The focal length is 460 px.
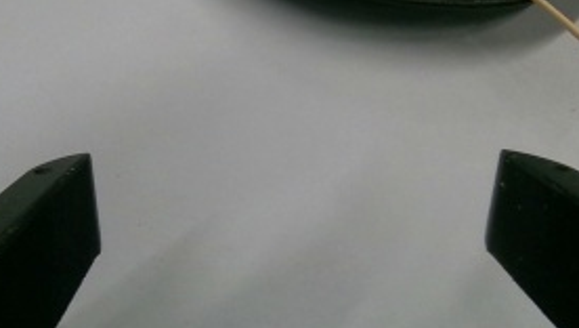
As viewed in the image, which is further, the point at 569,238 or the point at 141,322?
the point at 141,322

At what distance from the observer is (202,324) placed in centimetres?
11.7

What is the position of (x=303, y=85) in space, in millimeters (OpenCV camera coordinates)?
(5, -29, 168)

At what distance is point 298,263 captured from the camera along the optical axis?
130mm

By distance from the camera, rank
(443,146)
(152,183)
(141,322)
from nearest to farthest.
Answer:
(141,322), (152,183), (443,146)

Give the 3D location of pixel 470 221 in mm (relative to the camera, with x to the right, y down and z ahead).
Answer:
(55, 17, 145)

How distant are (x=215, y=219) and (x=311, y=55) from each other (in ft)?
0.259

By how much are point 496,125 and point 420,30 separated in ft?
0.171

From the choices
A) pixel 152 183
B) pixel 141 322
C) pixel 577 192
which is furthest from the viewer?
pixel 152 183

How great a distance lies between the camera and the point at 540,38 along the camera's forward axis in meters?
0.200

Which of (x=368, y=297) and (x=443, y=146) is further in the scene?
(x=443, y=146)

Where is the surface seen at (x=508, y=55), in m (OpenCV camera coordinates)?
(0.088, -0.044, 0.192)

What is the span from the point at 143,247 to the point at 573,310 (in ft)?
0.323

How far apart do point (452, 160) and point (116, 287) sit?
0.368 ft

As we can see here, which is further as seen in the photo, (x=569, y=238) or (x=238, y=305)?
(x=238, y=305)

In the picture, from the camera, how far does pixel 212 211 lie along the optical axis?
0.135 metres

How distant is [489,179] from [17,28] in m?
0.180

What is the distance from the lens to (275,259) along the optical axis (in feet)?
0.425

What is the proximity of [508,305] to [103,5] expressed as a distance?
17.8cm

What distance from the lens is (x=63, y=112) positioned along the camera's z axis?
0.147 meters

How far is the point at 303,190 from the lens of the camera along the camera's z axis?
0.143 metres

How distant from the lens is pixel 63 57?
16.1 cm

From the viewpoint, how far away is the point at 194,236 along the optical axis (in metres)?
0.129
